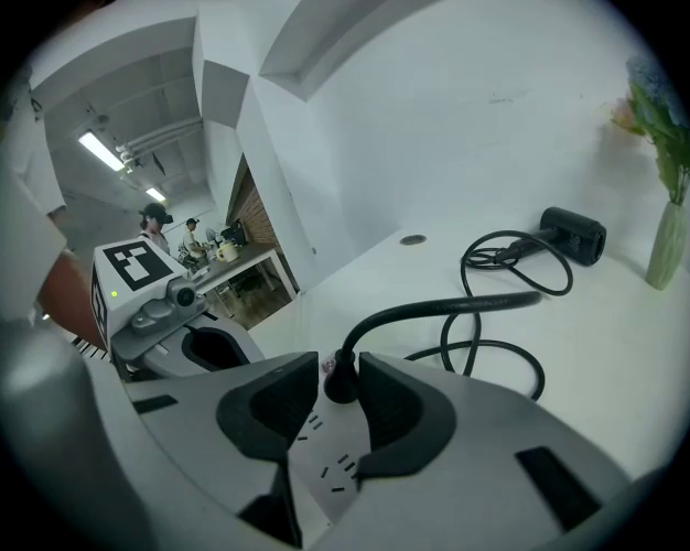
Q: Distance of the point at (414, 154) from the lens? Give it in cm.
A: Around 36.9cm
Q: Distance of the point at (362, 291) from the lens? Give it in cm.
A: Around 28.8cm
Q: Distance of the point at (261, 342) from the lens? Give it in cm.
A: Around 24.8cm
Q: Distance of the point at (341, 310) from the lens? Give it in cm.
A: Around 26.1cm
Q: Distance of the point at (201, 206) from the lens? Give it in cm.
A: Around 375.6cm
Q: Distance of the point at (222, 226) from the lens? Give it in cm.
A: Around 420.0cm
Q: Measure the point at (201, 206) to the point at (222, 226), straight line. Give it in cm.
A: Around 89.5cm
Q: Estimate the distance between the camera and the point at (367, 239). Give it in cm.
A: Around 67.6cm
